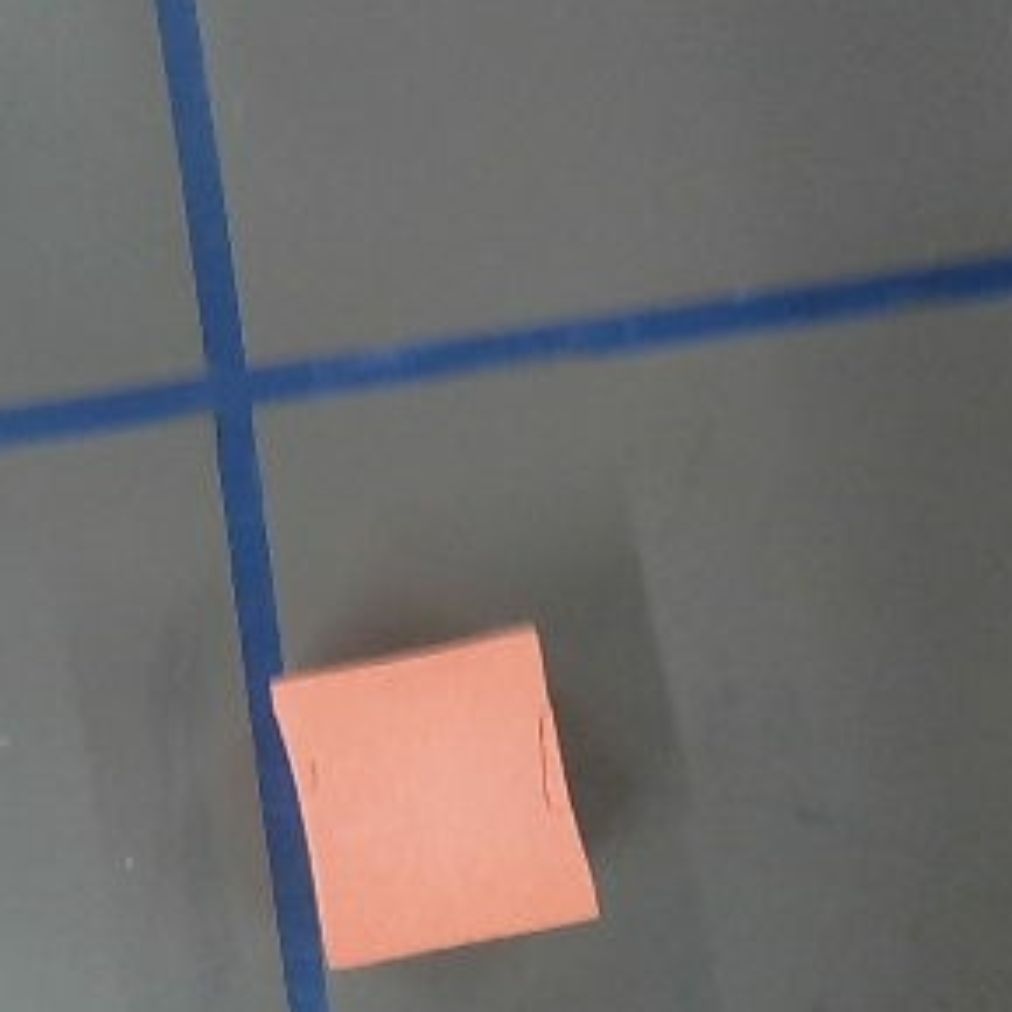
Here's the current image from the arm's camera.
Query: How far should the jaws open to grab the orange block? Answer in mm.
Result: Approximately 56 mm.
